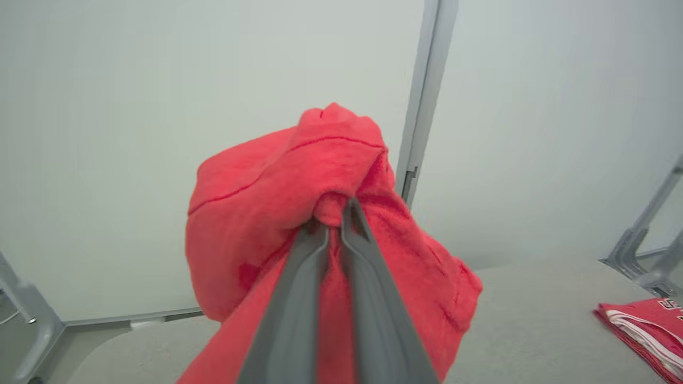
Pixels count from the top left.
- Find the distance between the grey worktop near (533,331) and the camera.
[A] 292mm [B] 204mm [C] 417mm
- C
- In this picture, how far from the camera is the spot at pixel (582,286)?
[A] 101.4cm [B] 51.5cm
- B
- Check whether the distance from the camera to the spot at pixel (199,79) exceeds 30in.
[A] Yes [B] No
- B
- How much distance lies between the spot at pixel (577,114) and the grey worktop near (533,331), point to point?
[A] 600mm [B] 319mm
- A
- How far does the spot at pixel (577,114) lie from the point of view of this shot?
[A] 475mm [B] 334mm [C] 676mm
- C
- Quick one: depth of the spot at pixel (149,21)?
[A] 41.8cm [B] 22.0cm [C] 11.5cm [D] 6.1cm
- A
